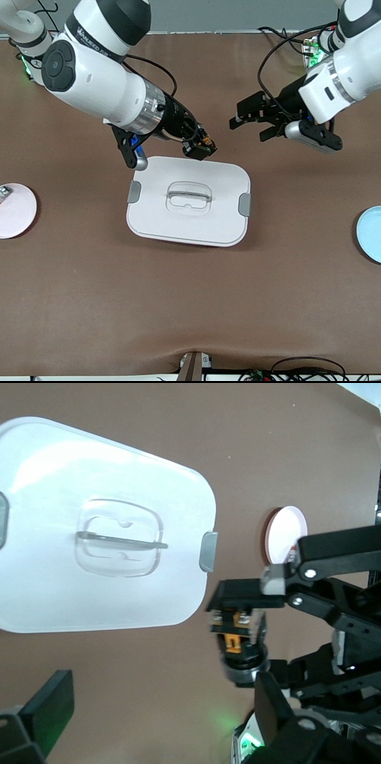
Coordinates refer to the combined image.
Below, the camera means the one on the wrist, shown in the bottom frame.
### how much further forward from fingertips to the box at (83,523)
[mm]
~223 mm

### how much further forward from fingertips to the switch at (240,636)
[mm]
~124 mm

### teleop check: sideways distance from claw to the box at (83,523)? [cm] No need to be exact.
Left by 11 cm

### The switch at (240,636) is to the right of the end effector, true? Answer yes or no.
Yes

